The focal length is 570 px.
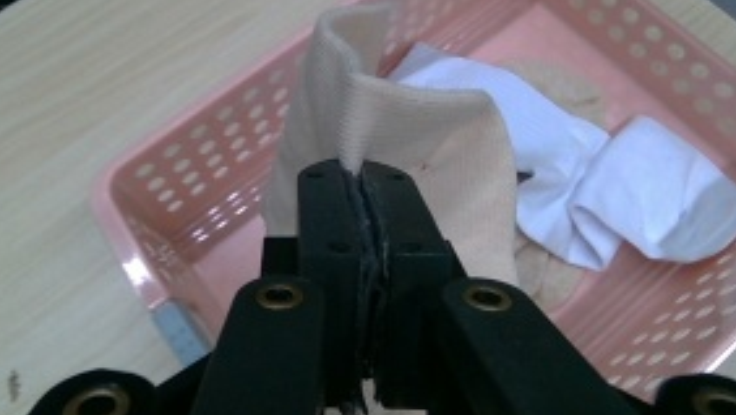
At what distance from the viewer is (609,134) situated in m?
0.33

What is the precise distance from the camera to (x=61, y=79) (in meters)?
0.33

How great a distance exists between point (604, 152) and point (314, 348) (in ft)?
0.95

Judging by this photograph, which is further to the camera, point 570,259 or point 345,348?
point 570,259

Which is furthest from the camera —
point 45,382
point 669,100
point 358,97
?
point 669,100

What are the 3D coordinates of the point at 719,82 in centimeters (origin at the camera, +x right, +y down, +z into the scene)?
(17.9, -6.5, 30.9)

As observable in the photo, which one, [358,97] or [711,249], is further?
[711,249]

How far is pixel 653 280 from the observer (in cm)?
31.2

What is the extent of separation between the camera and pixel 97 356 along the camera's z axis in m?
0.29

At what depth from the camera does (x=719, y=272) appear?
285 mm

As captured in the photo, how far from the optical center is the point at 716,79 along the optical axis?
309mm

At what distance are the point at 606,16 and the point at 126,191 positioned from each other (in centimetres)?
27.9

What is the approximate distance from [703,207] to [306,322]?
0.31m

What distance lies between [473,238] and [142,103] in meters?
0.26

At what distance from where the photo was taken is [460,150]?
146mm

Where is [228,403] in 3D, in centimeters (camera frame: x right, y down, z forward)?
(-1.4, 1.9, 5.6)

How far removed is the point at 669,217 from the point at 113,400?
12.26 inches

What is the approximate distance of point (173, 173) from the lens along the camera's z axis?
26.4cm

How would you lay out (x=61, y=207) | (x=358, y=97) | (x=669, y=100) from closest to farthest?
(x=358, y=97) < (x=61, y=207) < (x=669, y=100)

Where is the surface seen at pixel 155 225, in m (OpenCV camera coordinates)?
(-0.109, 0.010, 0.279)

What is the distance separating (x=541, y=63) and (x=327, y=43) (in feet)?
0.80

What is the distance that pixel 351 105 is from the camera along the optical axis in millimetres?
117
